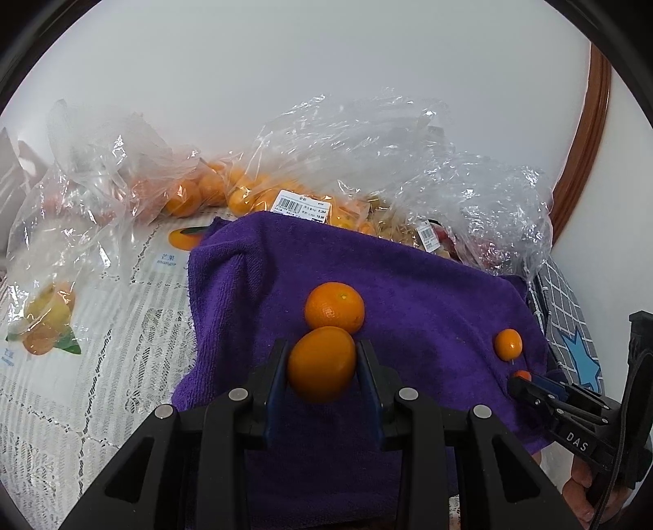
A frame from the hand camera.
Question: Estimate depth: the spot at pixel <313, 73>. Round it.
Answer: 0.24 m

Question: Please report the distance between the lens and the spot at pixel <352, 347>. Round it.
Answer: 0.11 m

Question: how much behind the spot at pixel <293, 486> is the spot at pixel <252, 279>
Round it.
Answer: 0.07 m

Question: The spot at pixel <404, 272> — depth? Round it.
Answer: 0.24 m

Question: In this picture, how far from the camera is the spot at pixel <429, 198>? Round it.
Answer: 0.30 m

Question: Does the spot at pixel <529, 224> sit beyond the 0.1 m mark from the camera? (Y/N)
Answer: Y

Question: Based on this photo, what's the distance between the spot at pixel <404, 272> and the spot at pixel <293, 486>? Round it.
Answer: 0.21 m

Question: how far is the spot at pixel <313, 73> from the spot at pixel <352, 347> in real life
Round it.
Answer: 0.33 m

